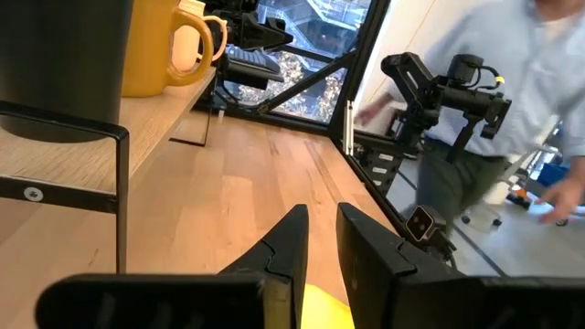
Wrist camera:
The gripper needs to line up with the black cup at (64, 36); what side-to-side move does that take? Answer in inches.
5.1 in left

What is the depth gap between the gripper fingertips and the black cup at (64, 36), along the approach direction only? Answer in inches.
about 2.7 in

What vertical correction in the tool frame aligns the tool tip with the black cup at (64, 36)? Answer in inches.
2.7 in up

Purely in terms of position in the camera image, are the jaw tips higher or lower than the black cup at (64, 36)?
lower

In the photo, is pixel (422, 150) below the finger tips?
no

